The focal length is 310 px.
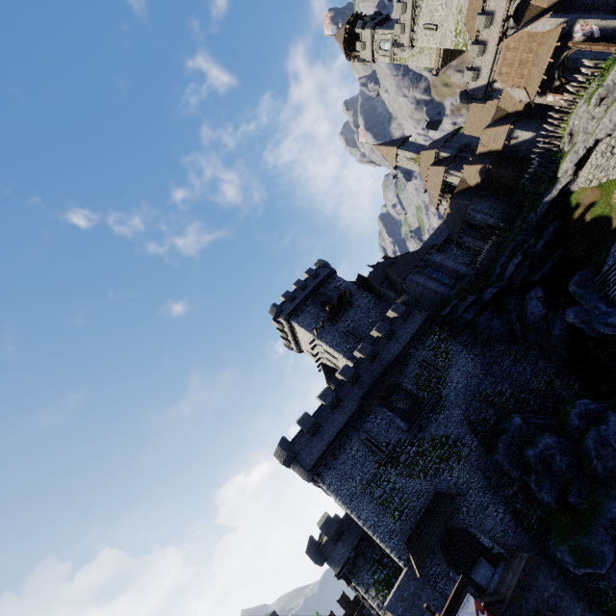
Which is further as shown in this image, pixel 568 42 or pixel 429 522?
pixel 568 42

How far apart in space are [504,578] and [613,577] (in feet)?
18.9

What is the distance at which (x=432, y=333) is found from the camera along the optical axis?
31625 mm

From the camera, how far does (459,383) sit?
93.2 ft

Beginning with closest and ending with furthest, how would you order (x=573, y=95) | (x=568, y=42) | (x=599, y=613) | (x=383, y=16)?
(x=599, y=613), (x=573, y=95), (x=568, y=42), (x=383, y=16)

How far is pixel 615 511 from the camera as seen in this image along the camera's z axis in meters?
17.6

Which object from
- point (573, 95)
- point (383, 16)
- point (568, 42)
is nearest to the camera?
point (573, 95)

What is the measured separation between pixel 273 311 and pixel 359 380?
17480 mm

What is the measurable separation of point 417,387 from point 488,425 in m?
6.24

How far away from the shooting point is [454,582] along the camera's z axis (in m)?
21.0

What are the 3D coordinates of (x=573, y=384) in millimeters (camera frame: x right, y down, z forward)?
(22169, 6397, 25750)

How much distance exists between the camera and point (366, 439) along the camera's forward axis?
26.9 meters

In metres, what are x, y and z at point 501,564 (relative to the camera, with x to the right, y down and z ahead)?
(13.53, 17.89, 21.48)

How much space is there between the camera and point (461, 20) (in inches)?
1811

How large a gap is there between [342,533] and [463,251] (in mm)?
45530

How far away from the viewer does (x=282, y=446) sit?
2702cm

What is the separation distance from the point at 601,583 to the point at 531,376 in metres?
13.7

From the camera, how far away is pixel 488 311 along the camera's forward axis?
30625mm

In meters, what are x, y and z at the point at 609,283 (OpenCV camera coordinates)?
(21.34, -1.74, 21.78)

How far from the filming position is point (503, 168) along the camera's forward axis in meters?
34.8

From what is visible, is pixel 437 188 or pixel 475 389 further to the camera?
pixel 437 188

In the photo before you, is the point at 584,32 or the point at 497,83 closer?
the point at 584,32

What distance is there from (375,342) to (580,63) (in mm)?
36927
